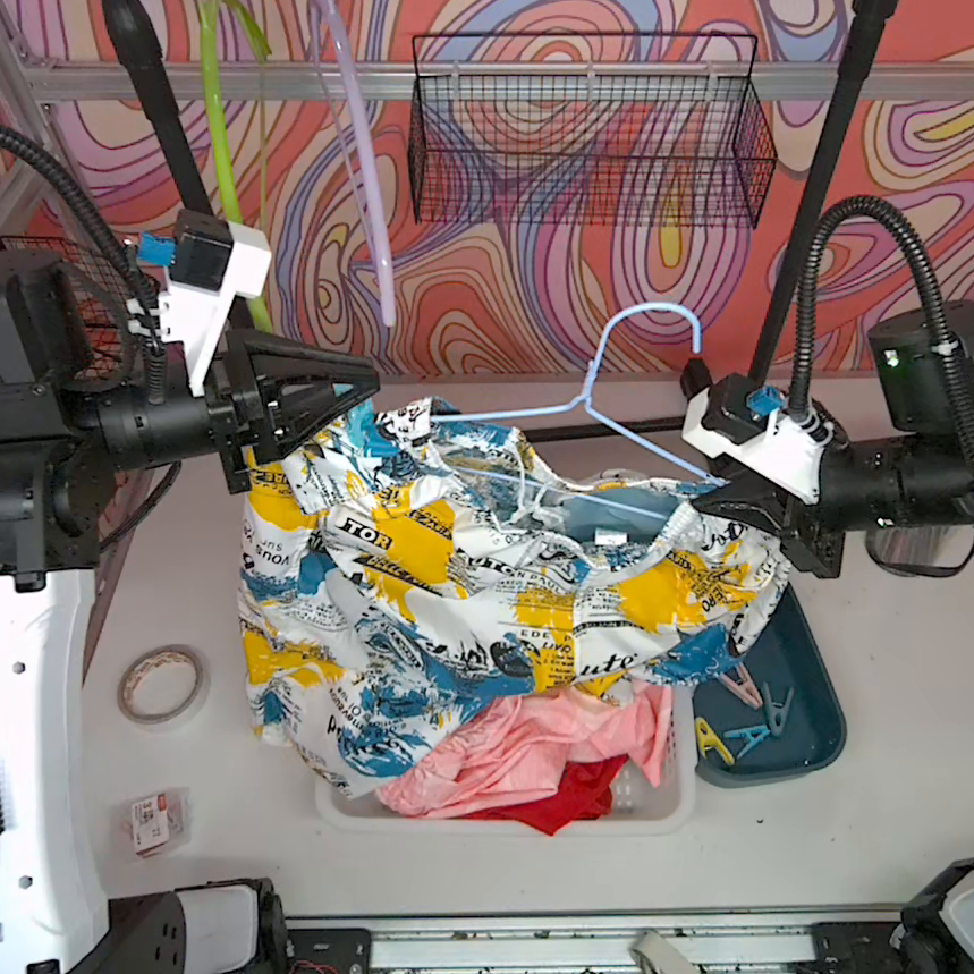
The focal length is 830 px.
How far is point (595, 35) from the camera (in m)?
0.90
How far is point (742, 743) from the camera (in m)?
0.87
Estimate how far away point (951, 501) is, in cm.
46.3
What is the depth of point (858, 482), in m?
0.50
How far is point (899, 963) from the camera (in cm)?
74.1
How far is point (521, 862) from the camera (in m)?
0.83
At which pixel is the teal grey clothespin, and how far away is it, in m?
(776, 711), 0.890 m
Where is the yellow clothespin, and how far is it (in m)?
(706, 739), 0.871 m
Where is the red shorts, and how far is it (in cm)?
(586, 790), 77.4 cm
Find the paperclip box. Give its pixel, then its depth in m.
(159, 818), 0.814 m
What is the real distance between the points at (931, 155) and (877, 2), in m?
0.42
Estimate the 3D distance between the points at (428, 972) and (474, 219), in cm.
84.3
